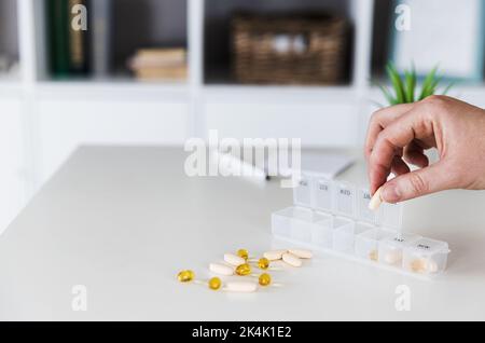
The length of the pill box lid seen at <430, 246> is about 3 centimeters.
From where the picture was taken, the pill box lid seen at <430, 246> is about 85 centimeters away.
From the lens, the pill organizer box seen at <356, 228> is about 89 centimeters away.
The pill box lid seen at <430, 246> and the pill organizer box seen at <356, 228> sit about 7 centimeters from each other.
